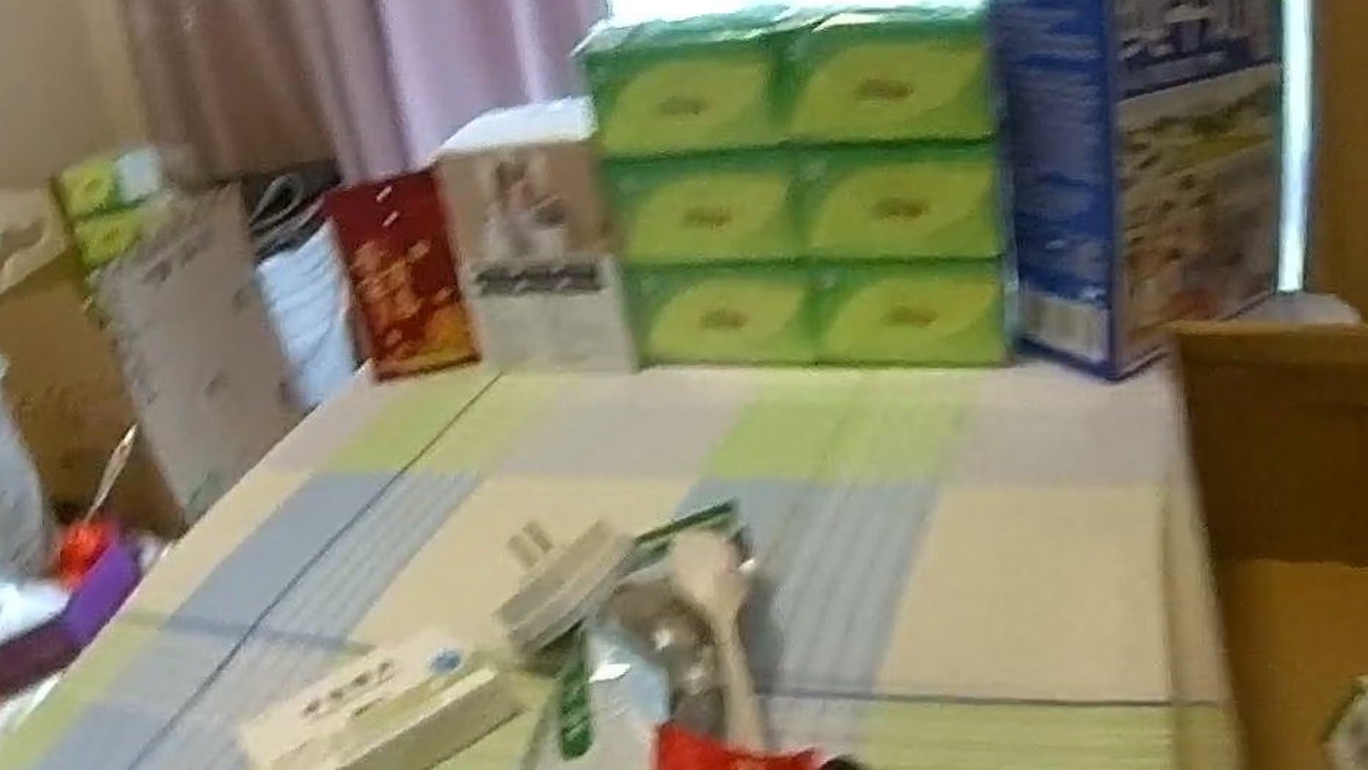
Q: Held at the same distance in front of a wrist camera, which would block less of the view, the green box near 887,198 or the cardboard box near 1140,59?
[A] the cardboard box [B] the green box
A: B
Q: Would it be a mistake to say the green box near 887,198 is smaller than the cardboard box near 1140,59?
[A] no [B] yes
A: A
